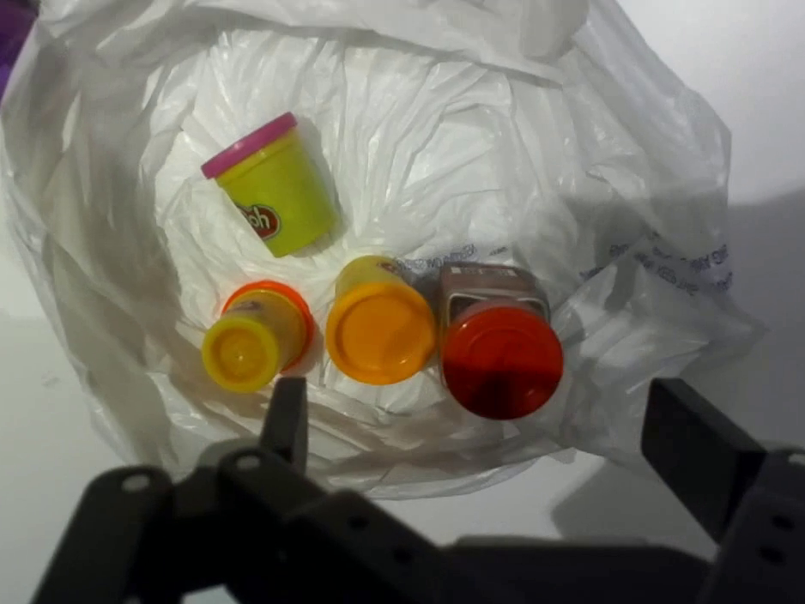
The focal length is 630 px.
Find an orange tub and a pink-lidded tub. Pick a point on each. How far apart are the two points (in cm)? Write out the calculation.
Orange tub: at (382, 329), depth ≈ 27.7 cm
Pink-lidded tub: at (280, 189), depth ≈ 28.6 cm
Gap in the image plane ≈ 7.9 cm
Depth gap = 28.6 - 27.7 = 0.9 cm
Straight-line distance = √(gap in the image plane² + depth gap²) = √(7.9² + 0.9²) = 8.0 cm
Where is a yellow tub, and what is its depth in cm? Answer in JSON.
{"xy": [245, 343], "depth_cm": 29.2}
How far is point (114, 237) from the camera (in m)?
0.325
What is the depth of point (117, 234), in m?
0.326
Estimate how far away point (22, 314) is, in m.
0.363
